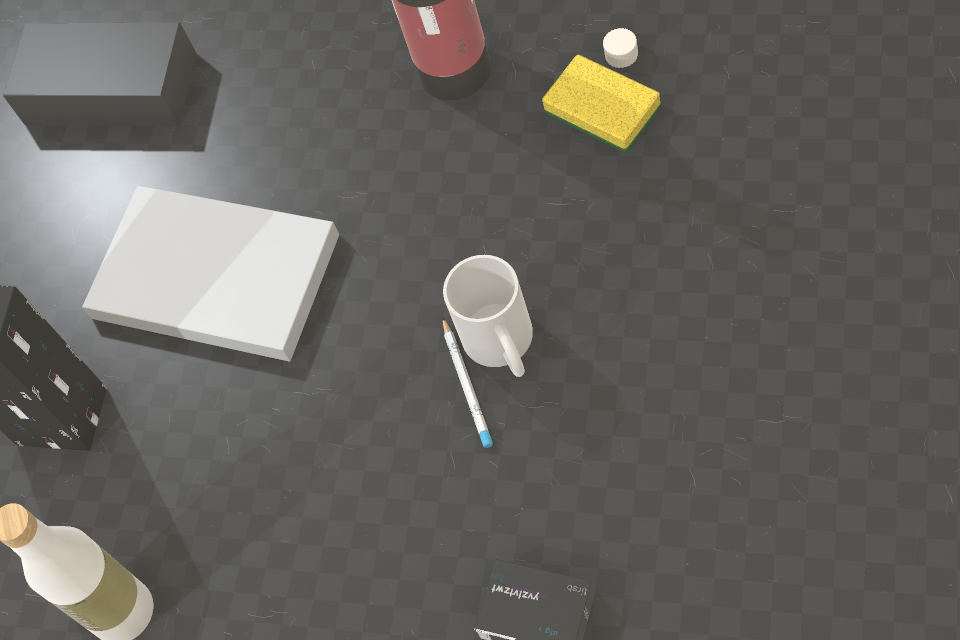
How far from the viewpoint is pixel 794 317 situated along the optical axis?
4.654ft

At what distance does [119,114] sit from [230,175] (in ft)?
0.47

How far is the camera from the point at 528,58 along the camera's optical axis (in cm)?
160.2

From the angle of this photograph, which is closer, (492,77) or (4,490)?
(4,490)

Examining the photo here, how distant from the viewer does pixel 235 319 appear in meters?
1.49

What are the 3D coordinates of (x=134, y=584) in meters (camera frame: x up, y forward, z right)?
(-0.229, 1.359, -0.299)

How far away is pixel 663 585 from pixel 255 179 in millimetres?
593

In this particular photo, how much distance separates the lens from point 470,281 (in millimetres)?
1426

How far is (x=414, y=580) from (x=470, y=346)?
0.22m

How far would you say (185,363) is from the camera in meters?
1.50

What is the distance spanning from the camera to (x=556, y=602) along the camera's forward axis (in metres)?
1.30

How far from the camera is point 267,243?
1.52 m

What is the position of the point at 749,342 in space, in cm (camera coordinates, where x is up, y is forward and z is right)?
(-2.0, 141.5, 24.3)

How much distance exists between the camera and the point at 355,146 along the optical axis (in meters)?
1.59

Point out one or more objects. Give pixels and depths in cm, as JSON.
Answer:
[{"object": "box", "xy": [212, 272], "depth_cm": 151.6}, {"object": "pencil", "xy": [467, 386], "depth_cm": 143.3}]

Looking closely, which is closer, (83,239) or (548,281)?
(548,281)

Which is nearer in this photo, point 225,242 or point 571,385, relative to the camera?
point 571,385

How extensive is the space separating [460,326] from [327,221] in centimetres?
21.0
